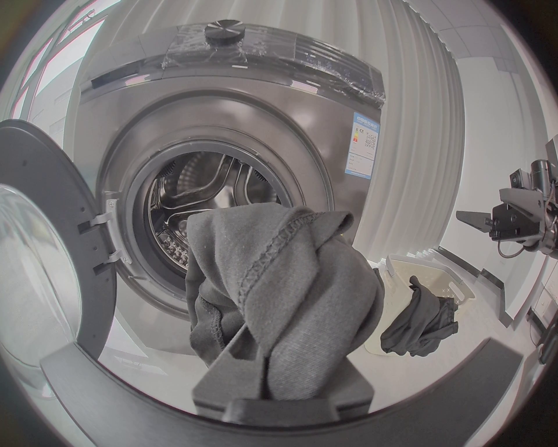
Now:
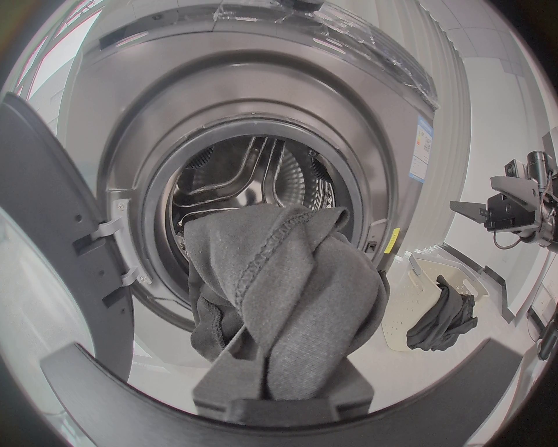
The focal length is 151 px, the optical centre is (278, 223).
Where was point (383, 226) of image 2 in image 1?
hidden
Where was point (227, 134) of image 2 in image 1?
[174, 154]
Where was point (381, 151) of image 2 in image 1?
[305, 153]
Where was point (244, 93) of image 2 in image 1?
[184, 124]
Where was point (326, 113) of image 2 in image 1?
[246, 129]
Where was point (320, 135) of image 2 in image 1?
[241, 147]
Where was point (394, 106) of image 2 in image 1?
[319, 109]
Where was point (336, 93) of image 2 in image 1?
[254, 111]
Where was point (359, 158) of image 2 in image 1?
[282, 161]
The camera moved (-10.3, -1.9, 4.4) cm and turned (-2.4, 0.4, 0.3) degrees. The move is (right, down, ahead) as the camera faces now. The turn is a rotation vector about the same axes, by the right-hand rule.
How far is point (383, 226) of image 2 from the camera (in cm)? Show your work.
Same point in image 1: hidden, so can't triangulate
Estimated depth ≈ 23.1 cm
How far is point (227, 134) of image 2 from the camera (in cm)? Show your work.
Same point in image 1: (174, 154)
Lens distortion: too large to triangulate
Estimated depth ≈ 13.3 cm
